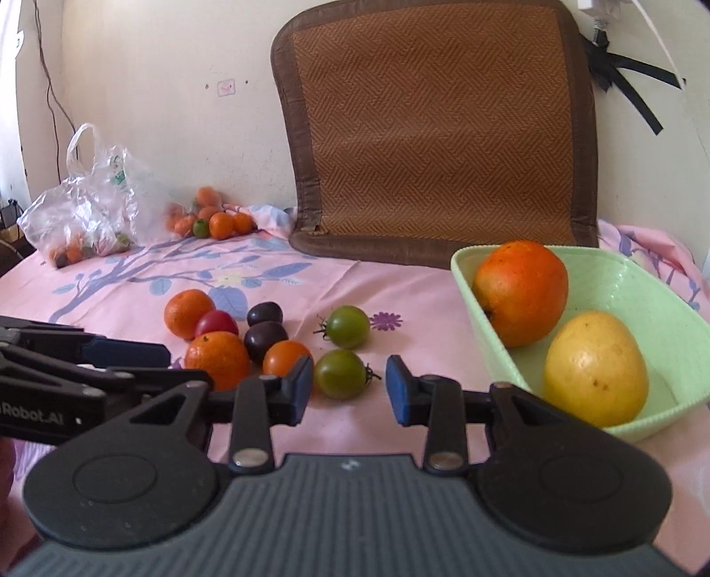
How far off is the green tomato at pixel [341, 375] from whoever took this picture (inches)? 6.6 in
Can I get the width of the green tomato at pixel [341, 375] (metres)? 0.027 m
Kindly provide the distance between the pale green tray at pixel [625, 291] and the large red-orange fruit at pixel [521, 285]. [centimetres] 13.6 cm
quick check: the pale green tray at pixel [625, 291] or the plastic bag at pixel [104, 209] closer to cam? the pale green tray
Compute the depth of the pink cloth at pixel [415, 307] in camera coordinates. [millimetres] 259 mm
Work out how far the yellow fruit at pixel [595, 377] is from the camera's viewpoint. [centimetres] 10.9 cm
